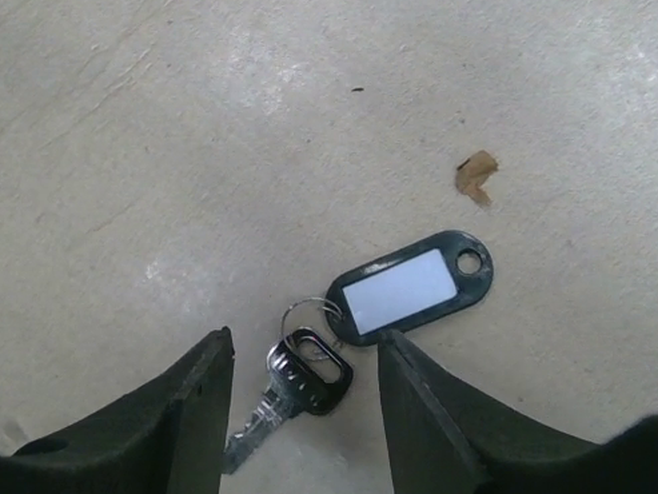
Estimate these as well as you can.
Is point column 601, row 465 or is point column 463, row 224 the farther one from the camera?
Point column 463, row 224
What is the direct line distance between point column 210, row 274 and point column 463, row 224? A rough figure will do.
About 8 centimetres
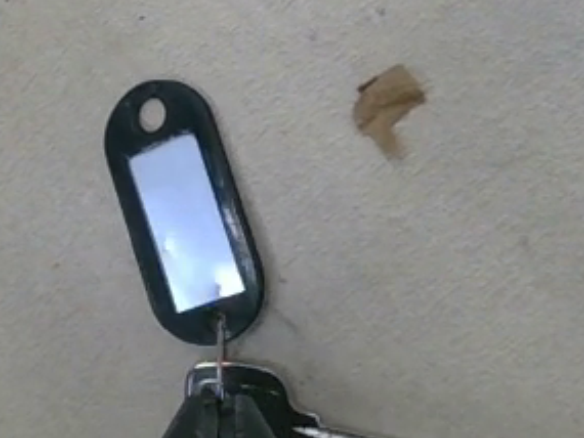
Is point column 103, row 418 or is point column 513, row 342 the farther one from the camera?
Point column 103, row 418
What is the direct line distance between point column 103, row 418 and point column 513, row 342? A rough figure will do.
About 8 centimetres
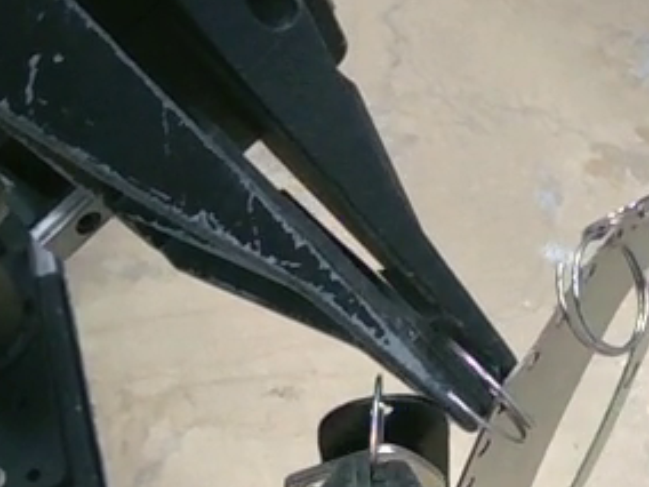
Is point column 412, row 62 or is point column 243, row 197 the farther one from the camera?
Point column 412, row 62
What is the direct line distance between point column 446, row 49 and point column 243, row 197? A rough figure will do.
About 48 centimetres
